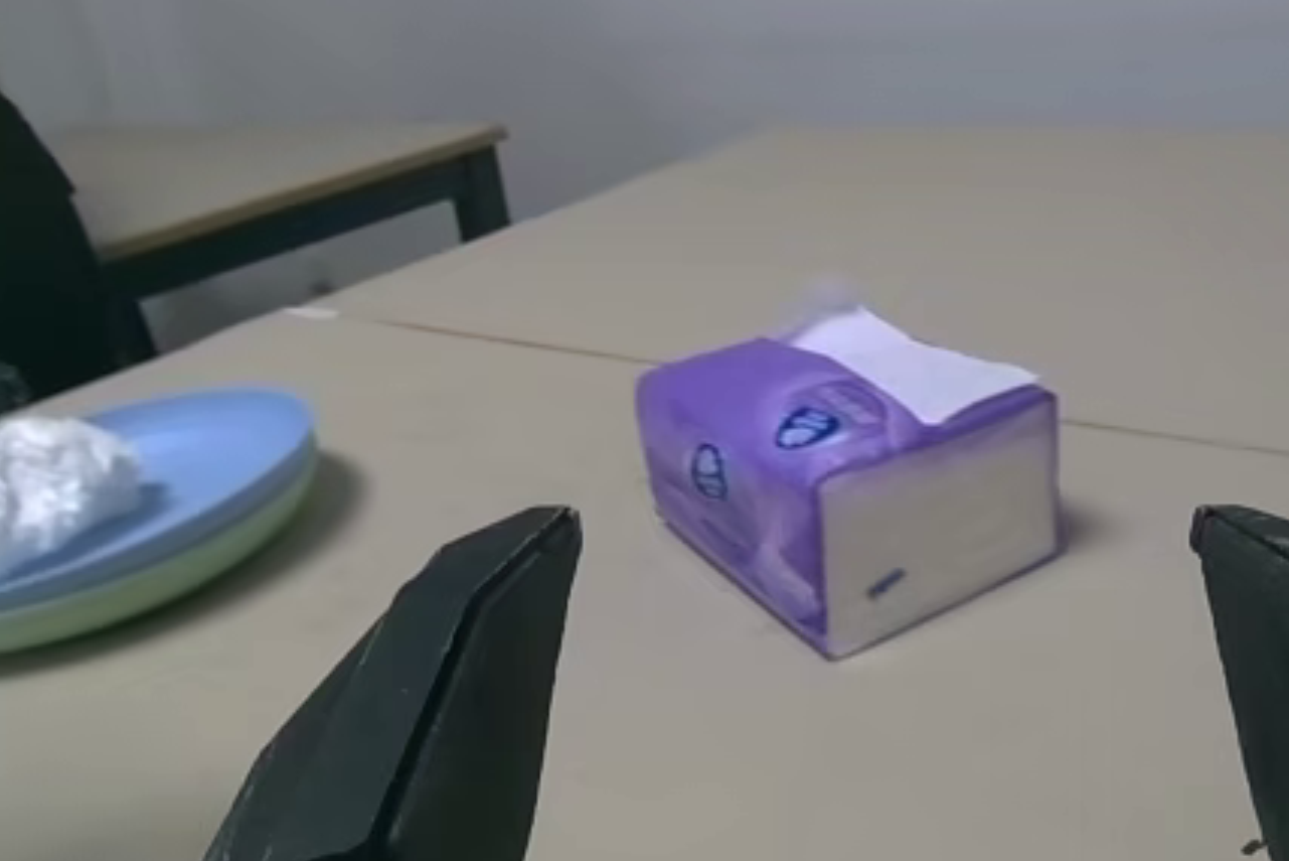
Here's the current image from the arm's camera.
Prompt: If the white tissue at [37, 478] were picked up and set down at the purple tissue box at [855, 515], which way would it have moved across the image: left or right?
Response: right

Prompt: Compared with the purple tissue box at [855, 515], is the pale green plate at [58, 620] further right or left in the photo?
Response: left

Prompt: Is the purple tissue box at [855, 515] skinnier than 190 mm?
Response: yes

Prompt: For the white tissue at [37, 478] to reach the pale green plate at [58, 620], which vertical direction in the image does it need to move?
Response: down

